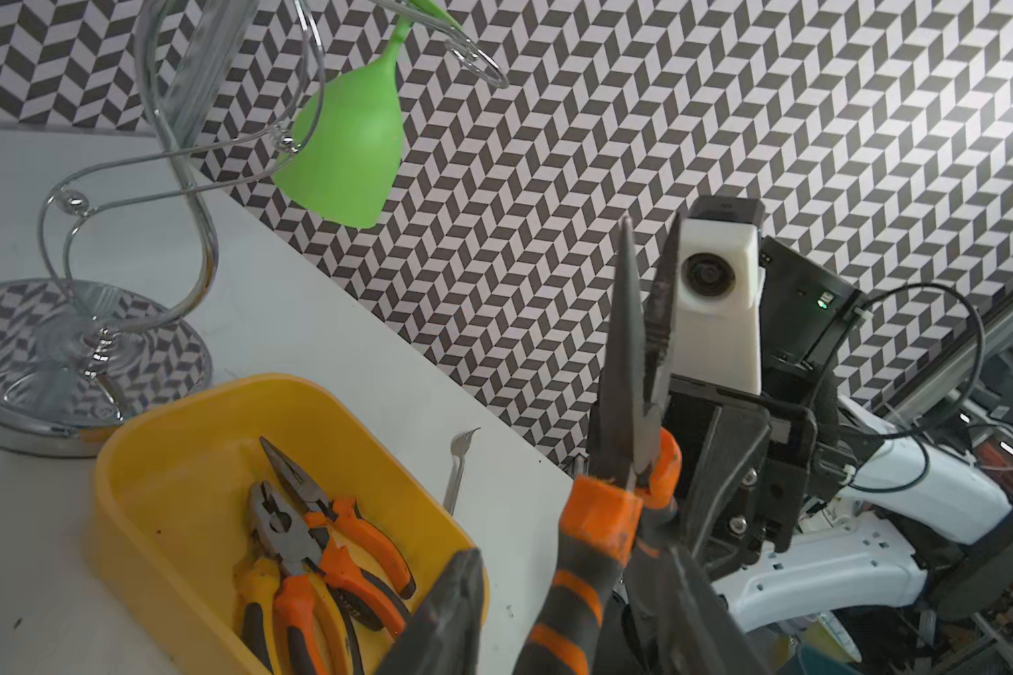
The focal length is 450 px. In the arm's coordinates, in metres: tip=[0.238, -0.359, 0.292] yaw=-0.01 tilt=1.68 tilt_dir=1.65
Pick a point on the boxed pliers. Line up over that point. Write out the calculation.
Boxed pliers: at (311, 540)
Where the gripper would land: below the image
Offset right in the image ≈ -0.028 m
Offset up in the image ≈ 0.179 m
Image right, in the arm's axes = (cos(yaw), sin(yaw)) = (cos(-0.01), sin(-0.01)) = (1.000, -0.010)
Image up, in the arm's axes = (-sin(yaw), cos(yaw)) = (0.010, 1.000)
Move = offset right × image right + offset up × image up = -0.028 × (1.000, -0.010) + 0.179 × (0.010, 1.000) = (-0.026, 0.179) m
New position = tip + move = (0.238, -0.359) + (-0.026, 0.179) = (0.212, -0.180) m
Distance to move = √((-0.026)² + 0.179²) = 0.181 m
Lined up before moving (within 0.02 m)? 0.181 ≥ 0.02, so no
